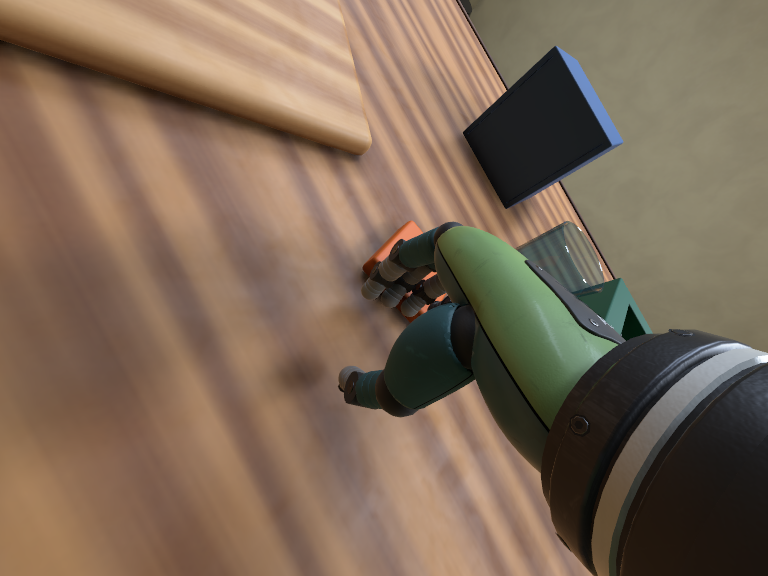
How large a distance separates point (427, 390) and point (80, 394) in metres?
0.150

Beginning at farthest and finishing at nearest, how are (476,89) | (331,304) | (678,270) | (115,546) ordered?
(678,270) → (476,89) → (331,304) → (115,546)

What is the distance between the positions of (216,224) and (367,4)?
0.420 metres

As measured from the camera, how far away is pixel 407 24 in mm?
460

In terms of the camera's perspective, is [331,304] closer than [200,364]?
No

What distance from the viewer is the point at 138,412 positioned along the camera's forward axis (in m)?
0.137

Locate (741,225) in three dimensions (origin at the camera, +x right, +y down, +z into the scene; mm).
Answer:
(3544, -620, 2922)

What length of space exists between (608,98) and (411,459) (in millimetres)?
4450

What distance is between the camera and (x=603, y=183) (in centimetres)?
350.8

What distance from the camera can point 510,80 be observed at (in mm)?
3751

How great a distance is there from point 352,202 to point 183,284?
14.9cm

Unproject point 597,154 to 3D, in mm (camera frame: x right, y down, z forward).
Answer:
(254, -159, 351)

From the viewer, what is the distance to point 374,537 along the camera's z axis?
179mm

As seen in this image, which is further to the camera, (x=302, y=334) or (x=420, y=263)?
(x=302, y=334)

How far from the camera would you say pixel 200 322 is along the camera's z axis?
6.44 inches

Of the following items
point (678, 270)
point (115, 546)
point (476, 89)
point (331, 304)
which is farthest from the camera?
point (678, 270)

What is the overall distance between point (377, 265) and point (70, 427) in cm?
16.6

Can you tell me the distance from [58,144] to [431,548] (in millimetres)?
323

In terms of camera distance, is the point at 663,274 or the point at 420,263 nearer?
the point at 420,263

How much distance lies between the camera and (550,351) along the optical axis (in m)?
0.073

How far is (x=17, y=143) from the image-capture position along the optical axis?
14.4 centimetres

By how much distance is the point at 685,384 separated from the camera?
5.1 cm

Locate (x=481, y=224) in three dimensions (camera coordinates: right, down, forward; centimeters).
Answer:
(12.7, -8.3, 38.5)
